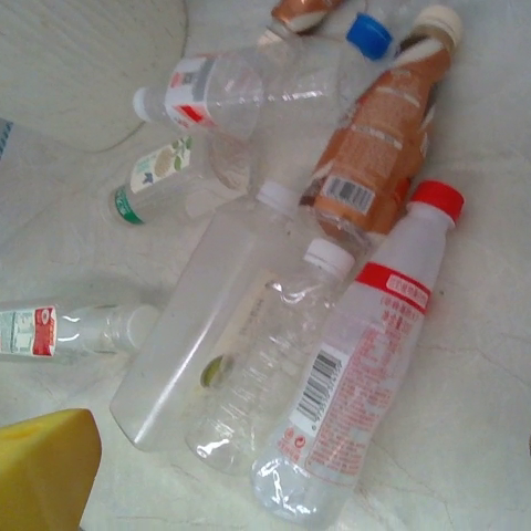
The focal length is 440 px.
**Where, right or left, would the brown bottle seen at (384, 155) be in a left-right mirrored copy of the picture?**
left

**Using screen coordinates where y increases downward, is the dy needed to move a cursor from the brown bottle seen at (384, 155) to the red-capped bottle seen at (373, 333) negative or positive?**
positive

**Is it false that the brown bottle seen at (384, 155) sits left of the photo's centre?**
yes

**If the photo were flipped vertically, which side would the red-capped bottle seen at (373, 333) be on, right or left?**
right

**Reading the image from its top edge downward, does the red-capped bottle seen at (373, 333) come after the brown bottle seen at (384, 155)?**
yes

